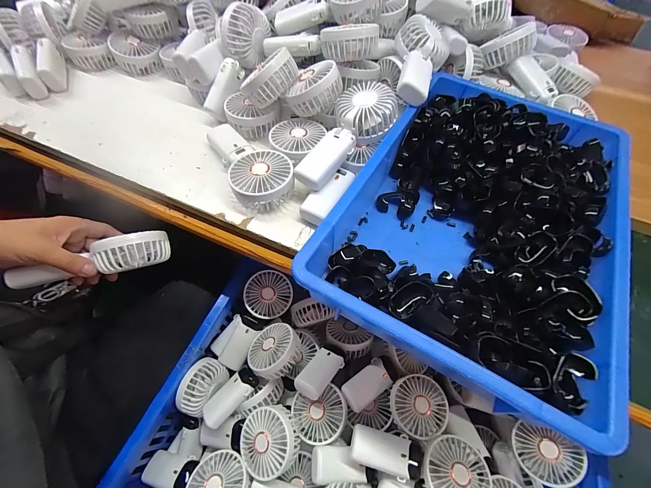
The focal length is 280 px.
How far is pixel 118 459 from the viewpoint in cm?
39.2

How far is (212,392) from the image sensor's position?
1.519ft

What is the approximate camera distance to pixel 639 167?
0.477 metres

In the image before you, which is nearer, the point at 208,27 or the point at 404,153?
the point at 404,153

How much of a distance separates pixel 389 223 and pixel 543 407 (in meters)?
0.245

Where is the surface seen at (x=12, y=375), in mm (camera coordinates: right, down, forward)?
(-331, 140, 301)

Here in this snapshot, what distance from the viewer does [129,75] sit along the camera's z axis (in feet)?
1.881

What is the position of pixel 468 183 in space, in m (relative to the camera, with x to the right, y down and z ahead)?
(0.189, -0.081, 0.377)

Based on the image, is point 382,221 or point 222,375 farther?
point 222,375

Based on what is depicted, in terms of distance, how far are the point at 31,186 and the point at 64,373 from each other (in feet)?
2.931

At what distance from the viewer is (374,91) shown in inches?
15.39

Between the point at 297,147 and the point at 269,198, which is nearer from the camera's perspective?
the point at 269,198

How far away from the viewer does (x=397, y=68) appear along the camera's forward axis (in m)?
0.468

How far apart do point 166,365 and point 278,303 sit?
0.647ft

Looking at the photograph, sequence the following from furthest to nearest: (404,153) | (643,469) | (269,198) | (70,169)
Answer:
(643,469) → (70,169) → (404,153) → (269,198)

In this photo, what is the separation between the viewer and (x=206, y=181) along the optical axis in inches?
16.59

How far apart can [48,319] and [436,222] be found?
581 mm

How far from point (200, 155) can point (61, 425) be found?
1.366ft

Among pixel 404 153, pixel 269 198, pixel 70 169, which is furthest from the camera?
pixel 70 169

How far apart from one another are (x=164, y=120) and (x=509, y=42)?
0.608 metres

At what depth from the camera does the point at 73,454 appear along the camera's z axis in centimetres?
37.1

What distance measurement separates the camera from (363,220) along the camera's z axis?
0.386 meters

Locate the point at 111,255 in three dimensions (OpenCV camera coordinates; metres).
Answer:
(-0.264, 0.014, 0.350)
